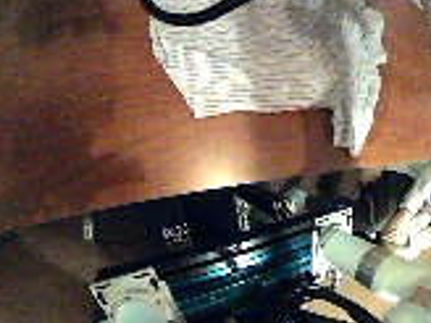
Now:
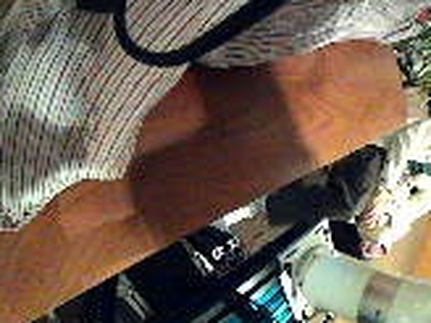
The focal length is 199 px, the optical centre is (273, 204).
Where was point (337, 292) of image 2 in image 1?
[345, 254]
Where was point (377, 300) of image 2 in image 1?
[371, 261]
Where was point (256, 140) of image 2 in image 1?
[325, 141]
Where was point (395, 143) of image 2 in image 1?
[422, 173]
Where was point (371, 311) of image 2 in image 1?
[366, 267]
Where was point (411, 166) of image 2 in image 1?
out of view
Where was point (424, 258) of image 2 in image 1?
hidden
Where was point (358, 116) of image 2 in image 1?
[391, 144]
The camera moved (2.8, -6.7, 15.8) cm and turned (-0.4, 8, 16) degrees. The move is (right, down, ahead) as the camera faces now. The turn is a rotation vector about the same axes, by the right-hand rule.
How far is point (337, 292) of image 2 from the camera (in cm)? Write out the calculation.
Same point in image 1: (345, 254)
Lens distortion: too large to triangulate
Depth ≈ 27.5 cm
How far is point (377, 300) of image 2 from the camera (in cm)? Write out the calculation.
Same point in image 1: (371, 261)
Lens distortion: too large to triangulate
Depth ≈ 22.7 cm
